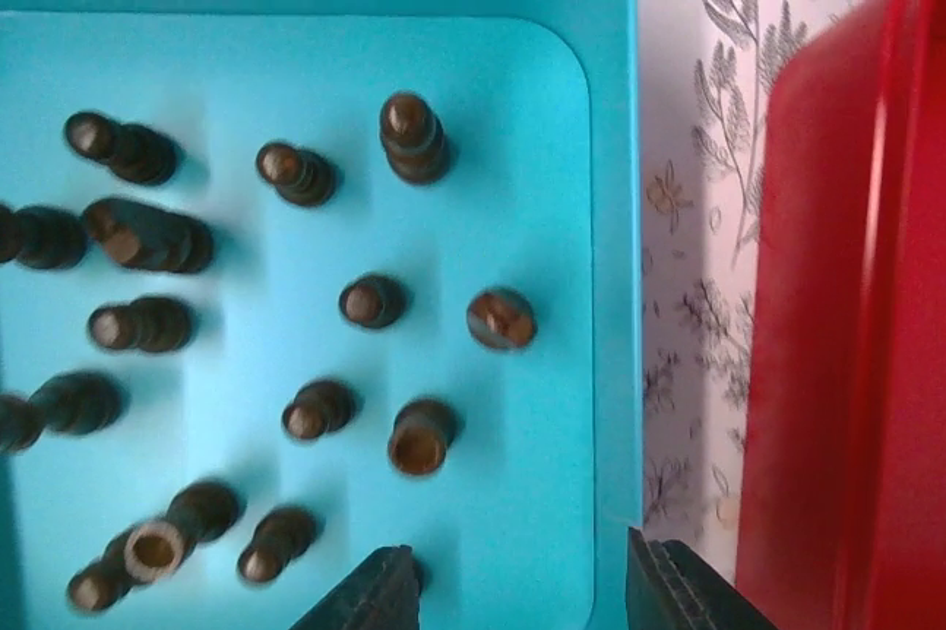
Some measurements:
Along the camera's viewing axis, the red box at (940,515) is 0.19m out.
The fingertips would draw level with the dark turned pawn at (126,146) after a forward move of 0.08m.
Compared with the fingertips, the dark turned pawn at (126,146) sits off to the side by 0.10m to the left.
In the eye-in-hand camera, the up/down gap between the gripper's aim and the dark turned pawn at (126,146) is 0.05m up.
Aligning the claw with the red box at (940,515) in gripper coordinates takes 0.12m to the right and 0.05m down.
